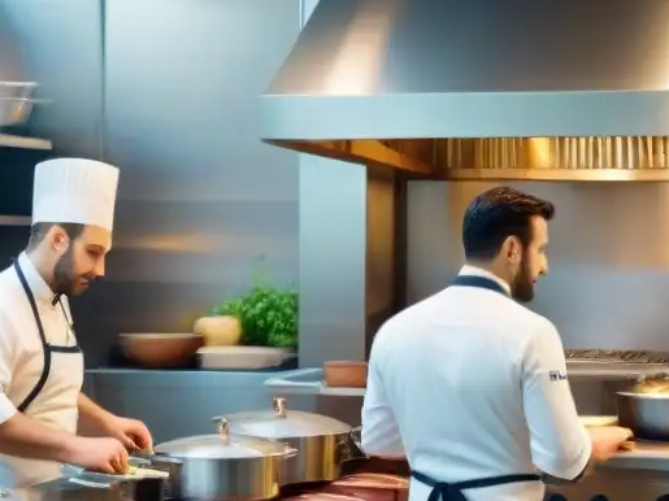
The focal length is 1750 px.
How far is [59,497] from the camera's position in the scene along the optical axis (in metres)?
3.81

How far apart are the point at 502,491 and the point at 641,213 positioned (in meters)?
2.81

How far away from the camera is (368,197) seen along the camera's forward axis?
20.0ft

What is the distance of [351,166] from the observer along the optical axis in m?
6.10

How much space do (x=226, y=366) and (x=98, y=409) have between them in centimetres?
215

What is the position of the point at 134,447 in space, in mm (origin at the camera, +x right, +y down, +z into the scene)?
(-485, 477, 4229)

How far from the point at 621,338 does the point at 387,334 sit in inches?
106

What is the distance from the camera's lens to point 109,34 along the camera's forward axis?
7.28 meters

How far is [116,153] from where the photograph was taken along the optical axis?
287 inches

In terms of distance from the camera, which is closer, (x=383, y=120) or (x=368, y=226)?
(x=383, y=120)

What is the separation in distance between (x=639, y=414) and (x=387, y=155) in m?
1.43

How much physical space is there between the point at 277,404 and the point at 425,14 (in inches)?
59.5

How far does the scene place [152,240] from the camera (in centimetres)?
726

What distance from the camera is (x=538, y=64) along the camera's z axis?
5152mm

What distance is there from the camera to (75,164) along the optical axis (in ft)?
14.7

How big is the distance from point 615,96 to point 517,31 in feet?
2.03

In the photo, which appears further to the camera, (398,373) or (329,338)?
(329,338)

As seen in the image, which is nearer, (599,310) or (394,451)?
(394,451)

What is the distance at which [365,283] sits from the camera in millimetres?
6059

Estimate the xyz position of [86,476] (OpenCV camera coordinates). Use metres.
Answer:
(-0.56, 0.51, 3.90)

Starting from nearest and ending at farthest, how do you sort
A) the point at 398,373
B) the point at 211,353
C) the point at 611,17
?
the point at 398,373, the point at 611,17, the point at 211,353

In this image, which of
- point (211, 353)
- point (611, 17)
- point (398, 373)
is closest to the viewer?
point (398, 373)

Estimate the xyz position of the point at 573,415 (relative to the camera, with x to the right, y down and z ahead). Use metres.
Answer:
(0.55, 0.38, 4.03)
